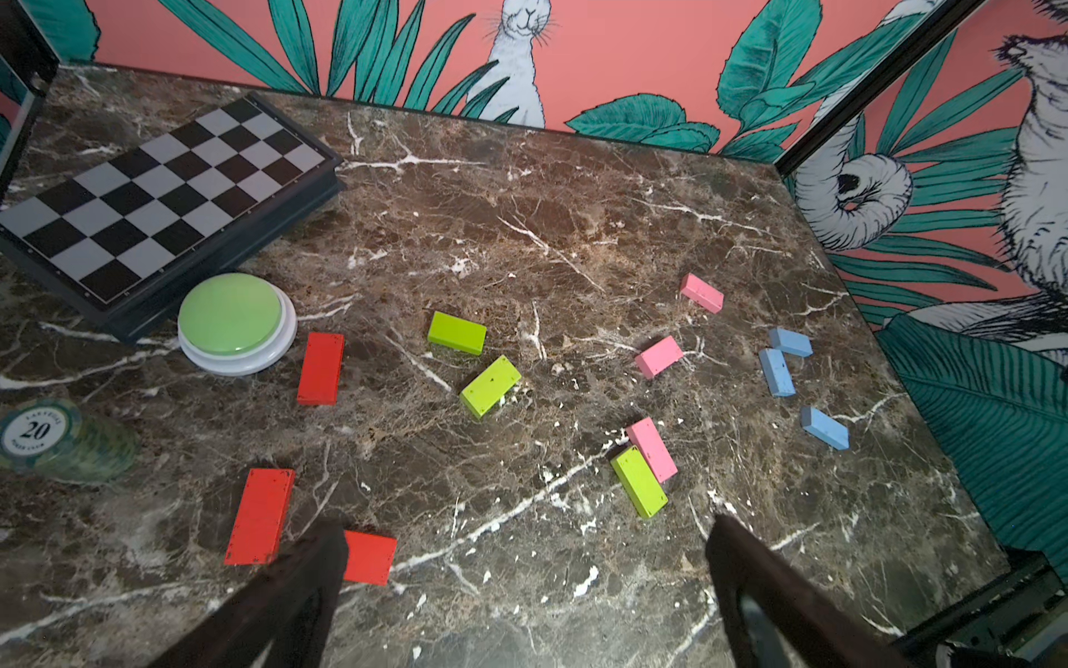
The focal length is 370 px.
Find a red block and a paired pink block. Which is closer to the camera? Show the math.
Red block: at (268, 485), depth ≈ 29.0 cm
Paired pink block: at (643, 432), depth ≈ 41.2 cm
Depths: 29.0 < 41.2
Closer to the camera: red block
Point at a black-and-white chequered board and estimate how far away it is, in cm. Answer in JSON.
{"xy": [135, 214], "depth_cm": 32.0}
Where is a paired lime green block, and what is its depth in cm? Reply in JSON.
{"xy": [647, 495], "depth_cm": 38.1}
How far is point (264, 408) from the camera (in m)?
0.324
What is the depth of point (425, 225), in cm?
45.6
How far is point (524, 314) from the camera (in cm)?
44.6
